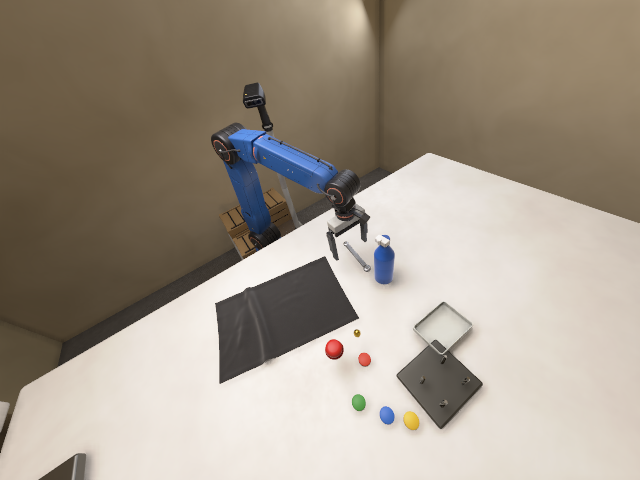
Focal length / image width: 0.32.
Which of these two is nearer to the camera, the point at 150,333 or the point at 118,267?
the point at 150,333

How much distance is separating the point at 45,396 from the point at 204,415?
0.608 metres

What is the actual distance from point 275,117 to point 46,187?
1.453 metres

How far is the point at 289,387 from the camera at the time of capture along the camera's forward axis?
0.655 metres

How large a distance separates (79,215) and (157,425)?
1.490 metres

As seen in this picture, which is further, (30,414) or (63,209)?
(63,209)

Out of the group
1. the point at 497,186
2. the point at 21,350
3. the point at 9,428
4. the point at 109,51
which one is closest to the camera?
the point at 9,428

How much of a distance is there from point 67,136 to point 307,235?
1426mm

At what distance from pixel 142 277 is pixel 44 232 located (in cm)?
63.9

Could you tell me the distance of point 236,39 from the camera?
140.6 centimetres

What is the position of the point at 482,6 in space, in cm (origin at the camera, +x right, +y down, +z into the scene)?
(90.9, -130.6, 128.2)

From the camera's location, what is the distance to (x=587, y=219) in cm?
85.4

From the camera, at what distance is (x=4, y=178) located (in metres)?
1.200

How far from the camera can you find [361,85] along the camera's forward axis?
2.029 metres

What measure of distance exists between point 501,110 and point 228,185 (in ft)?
6.476

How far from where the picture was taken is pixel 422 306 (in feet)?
2.441

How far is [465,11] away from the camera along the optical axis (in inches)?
53.27

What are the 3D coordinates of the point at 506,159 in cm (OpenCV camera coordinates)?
(127.7, -55.1, 157.0)

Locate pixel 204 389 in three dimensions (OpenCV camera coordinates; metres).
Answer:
(-0.349, 0.452, 0.692)

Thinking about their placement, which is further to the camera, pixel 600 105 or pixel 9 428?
pixel 600 105

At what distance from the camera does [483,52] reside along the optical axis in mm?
1380

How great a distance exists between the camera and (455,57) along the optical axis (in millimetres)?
1513

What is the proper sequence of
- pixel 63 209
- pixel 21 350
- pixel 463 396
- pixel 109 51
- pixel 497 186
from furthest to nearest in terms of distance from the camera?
pixel 21 350, pixel 63 209, pixel 109 51, pixel 497 186, pixel 463 396
